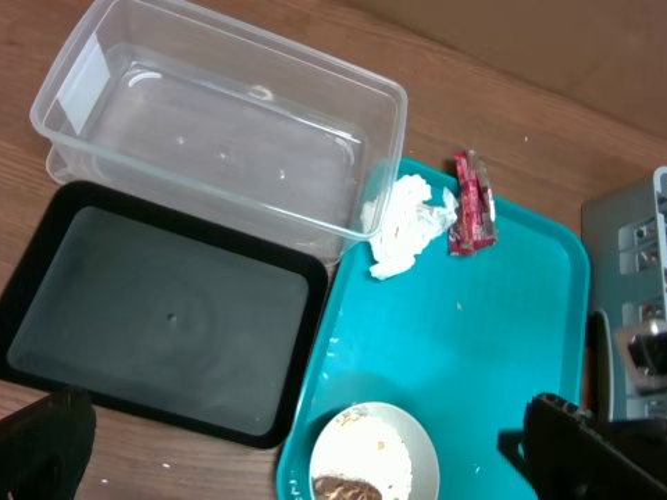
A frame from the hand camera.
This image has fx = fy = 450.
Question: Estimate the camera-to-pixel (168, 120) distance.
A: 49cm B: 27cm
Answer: A

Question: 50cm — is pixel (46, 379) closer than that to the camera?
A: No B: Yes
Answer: B

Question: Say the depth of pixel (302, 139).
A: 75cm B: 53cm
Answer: B

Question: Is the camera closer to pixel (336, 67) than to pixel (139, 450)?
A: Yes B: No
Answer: B

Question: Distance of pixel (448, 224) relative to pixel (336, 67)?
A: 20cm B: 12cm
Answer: A

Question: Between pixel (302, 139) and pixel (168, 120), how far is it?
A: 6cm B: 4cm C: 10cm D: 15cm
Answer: D

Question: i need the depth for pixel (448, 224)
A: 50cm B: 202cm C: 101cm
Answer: A

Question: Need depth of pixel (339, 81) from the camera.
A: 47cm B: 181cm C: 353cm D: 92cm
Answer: A

